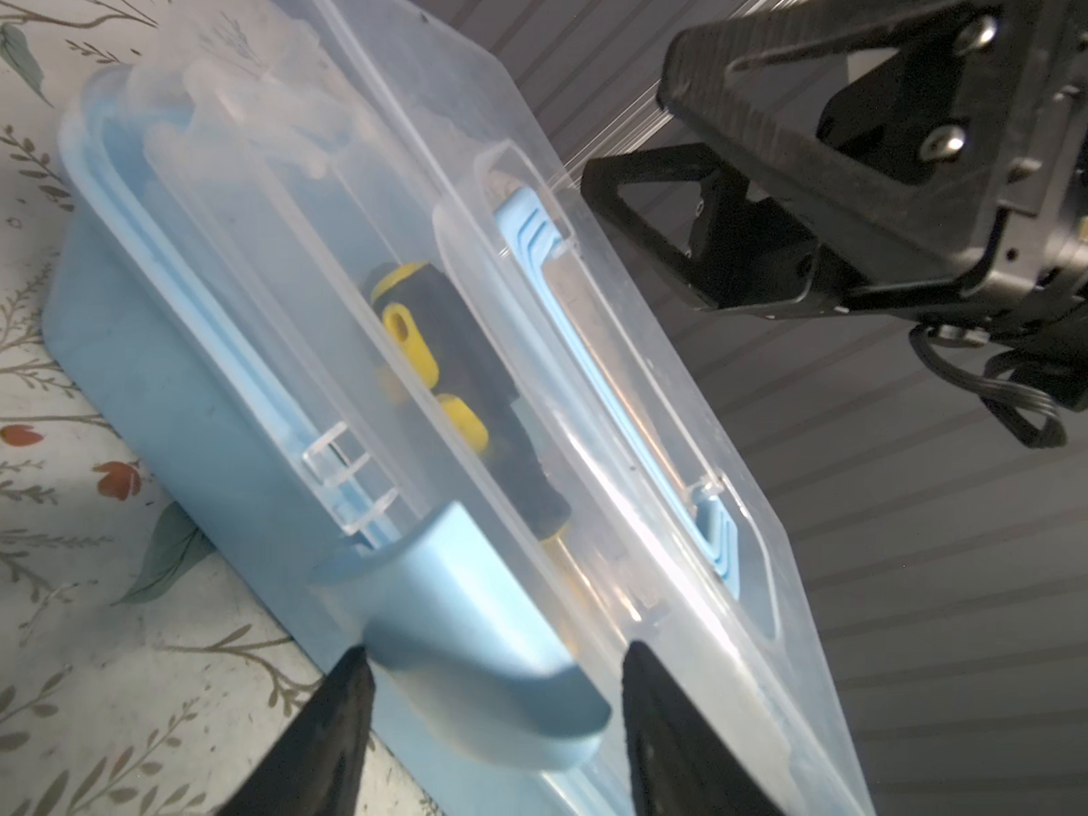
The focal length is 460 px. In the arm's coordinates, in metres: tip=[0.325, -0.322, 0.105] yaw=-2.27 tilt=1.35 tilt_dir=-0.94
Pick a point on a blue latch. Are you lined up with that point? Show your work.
Blue latch: pixel (462, 620)
Going straight down, the gripper lands at: (492, 673)
Offset right in the picture ≈ -0.020 m
Offset up in the picture ≈ 0.000 m
Picture right, in the arm's axes = (cos(yaw), sin(yaw)) = (cos(-2.27), sin(-2.27)) = (-0.644, -0.765)
Picture up, in the arm's axes = (-sin(yaw), cos(yaw)) = (0.765, -0.644)
Move = offset right * picture right + offset up * picture up = -0.020 * (-0.644, -0.765) + 0.000 * (0.765, -0.644) = (0.013, 0.015) m
Target = tip + move = (0.325, -0.322) + (0.013, 0.015) = (0.338, -0.307) m
Distance to move = sqrt(0.013^2 + 0.015^2) = 0.01985 m
Lined up (within 0.02 m)? 0.01985 < 0.02, so yes
